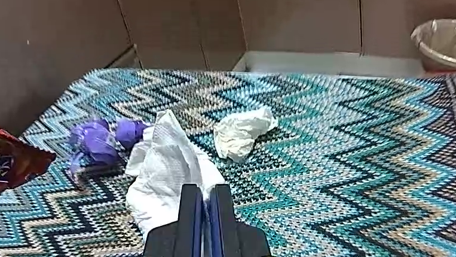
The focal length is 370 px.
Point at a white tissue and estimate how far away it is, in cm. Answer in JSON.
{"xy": [237, 132], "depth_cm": 37.7}
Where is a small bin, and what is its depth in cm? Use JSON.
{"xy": [449, 45], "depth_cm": 91.2}
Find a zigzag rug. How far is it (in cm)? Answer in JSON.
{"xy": [373, 183], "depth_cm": 30.3}
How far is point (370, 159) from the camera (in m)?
0.33
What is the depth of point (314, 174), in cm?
33.1
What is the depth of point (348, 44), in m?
1.22
